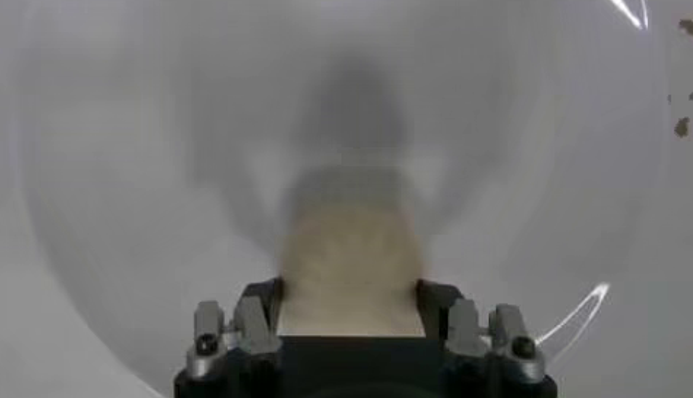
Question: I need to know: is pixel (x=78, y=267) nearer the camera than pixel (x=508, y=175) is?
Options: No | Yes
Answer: Yes

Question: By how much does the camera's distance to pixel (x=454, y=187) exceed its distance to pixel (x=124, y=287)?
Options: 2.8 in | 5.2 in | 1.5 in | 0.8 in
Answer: 1.5 in

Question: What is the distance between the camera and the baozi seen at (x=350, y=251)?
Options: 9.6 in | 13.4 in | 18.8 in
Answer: 9.6 in

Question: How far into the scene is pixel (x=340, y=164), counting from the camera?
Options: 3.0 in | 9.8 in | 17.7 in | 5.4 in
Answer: 9.8 in

